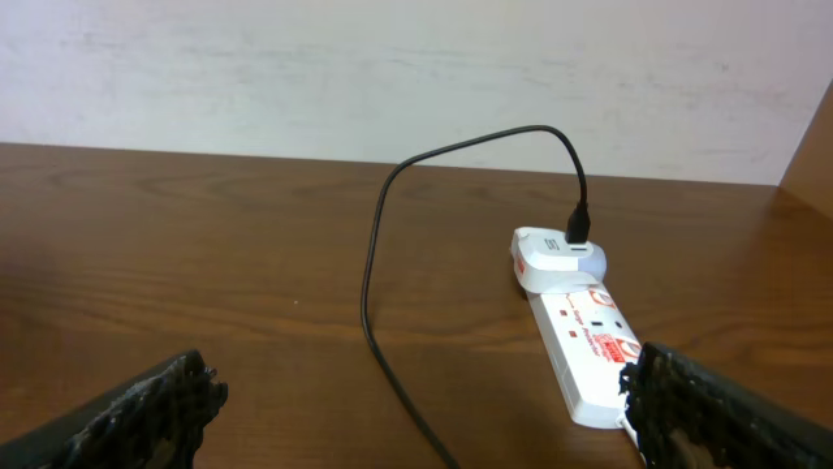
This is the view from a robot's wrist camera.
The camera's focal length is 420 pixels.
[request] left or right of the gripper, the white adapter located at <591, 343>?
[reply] Right!
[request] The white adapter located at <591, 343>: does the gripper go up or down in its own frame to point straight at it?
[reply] Down.
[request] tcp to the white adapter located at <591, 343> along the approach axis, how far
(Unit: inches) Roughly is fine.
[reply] About 7 in.
